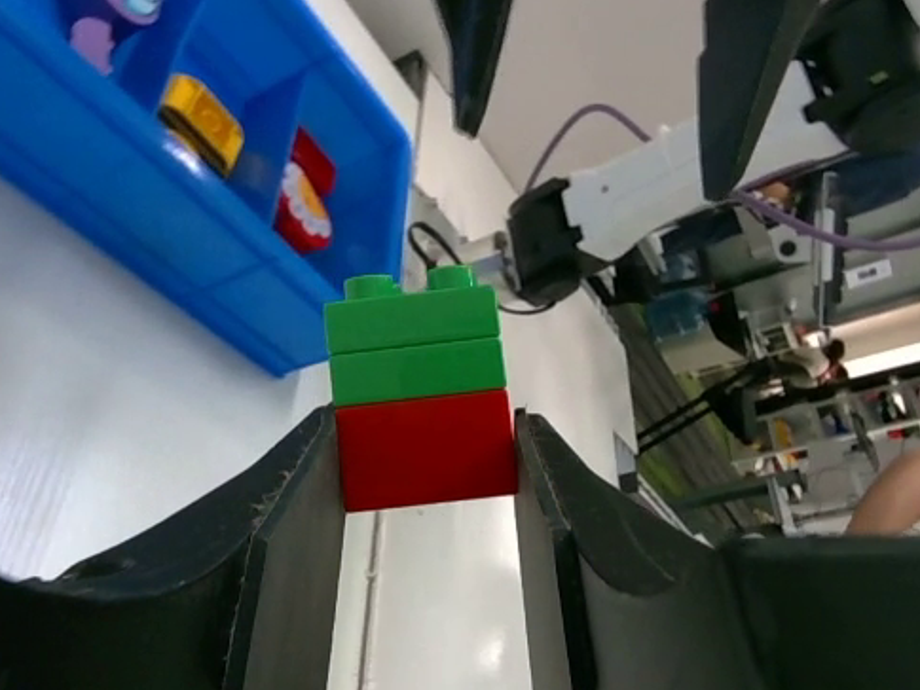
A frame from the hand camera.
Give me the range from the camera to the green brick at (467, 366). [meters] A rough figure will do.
roughly 0.13 meters

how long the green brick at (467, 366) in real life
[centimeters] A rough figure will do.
roughly 3 centimeters

